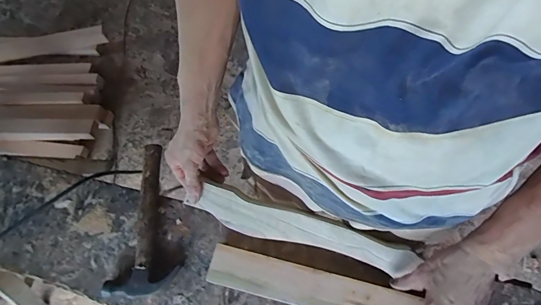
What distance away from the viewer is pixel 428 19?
0.22 meters

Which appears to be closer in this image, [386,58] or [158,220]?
[386,58]

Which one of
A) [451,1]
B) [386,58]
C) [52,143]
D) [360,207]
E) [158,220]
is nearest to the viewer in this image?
[451,1]

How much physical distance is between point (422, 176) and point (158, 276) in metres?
0.50

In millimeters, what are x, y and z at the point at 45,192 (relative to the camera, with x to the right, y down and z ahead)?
(-446, 79, 715)

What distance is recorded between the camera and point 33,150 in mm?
1364

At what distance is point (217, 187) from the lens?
616 millimetres

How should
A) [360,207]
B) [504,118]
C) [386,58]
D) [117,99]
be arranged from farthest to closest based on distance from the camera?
[117,99], [360,207], [504,118], [386,58]

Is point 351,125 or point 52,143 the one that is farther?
point 52,143

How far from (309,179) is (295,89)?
186 millimetres

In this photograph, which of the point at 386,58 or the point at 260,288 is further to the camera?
the point at 260,288

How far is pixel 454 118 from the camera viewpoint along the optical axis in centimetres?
27.1

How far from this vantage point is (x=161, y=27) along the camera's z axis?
1613mm

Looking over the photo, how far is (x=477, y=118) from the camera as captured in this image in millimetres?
275

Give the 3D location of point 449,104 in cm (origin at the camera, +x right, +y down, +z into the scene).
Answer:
(13.3, -3.5, 26.1)

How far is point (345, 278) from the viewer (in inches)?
23.73

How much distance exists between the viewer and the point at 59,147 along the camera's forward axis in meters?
1.41

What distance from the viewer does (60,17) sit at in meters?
1.64

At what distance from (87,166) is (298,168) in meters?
1.10

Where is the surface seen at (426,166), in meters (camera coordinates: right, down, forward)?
(0.136, 0.012, 0.306)

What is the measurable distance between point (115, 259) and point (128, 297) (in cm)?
7.6

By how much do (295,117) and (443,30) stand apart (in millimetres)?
137

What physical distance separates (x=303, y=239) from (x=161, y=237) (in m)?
0.27
